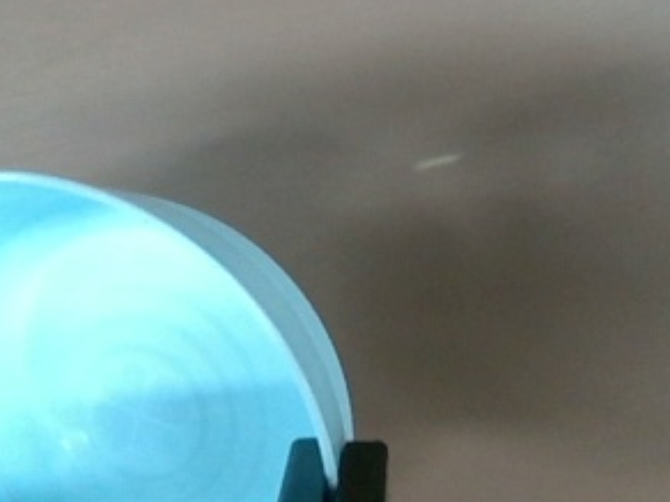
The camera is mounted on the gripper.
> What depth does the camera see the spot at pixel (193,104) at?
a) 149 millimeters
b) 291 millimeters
b)
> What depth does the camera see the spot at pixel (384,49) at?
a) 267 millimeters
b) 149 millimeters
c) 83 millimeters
a)
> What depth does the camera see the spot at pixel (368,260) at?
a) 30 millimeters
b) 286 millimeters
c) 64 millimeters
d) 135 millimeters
b)
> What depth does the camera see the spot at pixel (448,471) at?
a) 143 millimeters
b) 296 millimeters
b)
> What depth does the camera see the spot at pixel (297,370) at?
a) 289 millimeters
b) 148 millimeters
b)
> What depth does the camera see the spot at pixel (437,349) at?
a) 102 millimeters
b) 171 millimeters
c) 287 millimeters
c)
